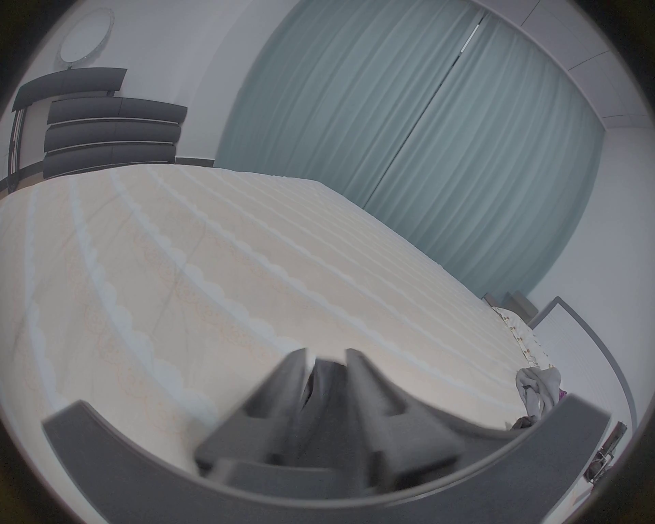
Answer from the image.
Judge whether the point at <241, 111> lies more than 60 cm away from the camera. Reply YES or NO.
YES
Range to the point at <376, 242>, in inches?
22
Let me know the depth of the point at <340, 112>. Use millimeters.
1097
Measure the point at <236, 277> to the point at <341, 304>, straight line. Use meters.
0.13
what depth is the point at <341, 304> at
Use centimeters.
22
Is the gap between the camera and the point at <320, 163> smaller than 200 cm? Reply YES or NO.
YES
